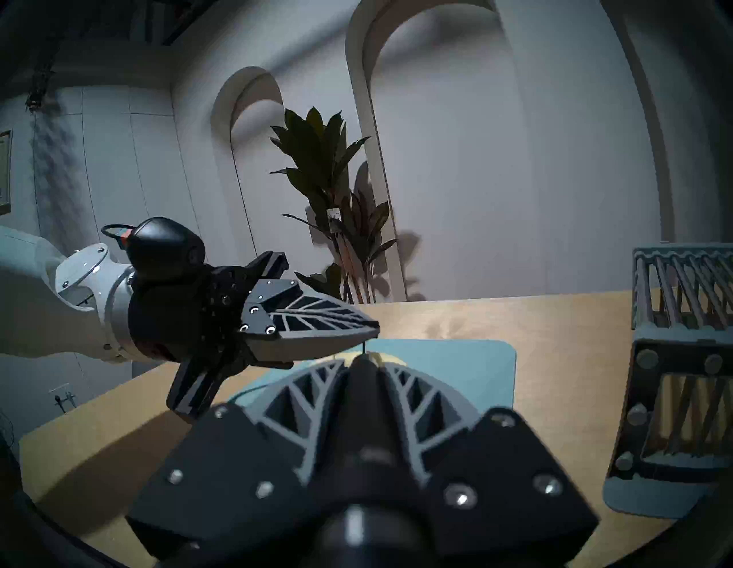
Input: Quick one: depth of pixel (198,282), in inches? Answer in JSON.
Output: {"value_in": 6.7}
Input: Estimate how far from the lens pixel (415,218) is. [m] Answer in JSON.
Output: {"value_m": 1.632}
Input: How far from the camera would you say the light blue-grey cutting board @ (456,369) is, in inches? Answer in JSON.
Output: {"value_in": 10.8}
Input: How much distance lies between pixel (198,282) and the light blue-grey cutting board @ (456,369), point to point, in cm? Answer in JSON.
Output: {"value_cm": 24.0}
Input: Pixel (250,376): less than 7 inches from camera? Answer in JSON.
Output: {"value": false}
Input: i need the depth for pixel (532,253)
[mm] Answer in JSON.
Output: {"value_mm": 1373}
